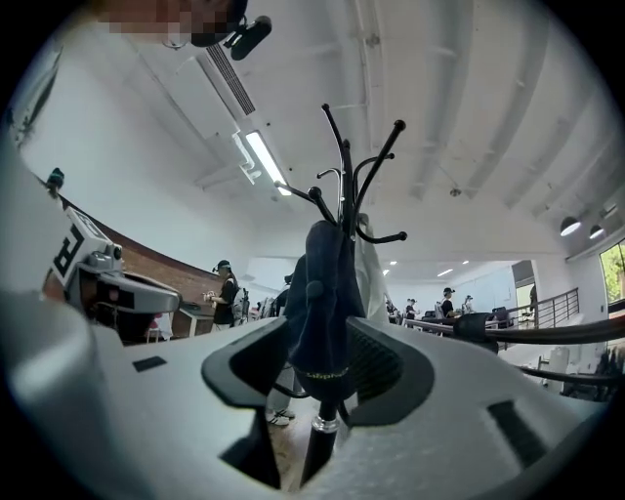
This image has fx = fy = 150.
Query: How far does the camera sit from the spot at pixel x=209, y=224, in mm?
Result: Roughly 2553 millimeters from the viewpoint.
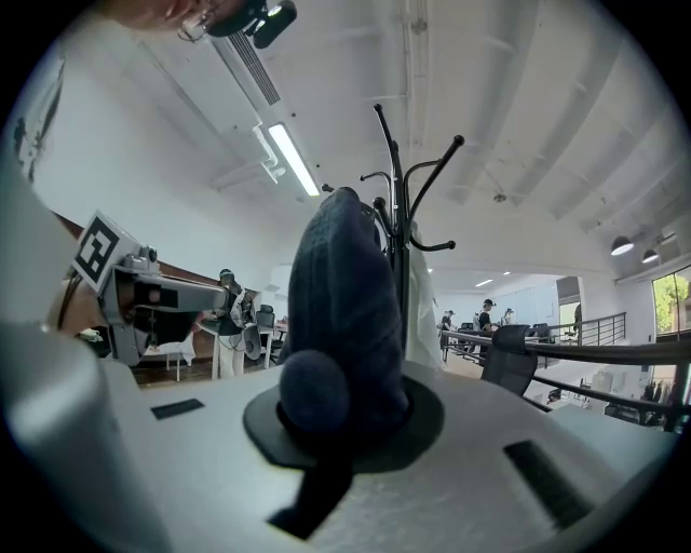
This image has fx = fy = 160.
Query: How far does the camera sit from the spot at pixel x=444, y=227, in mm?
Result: Roughly 2943 millimeters from the viewpoint.
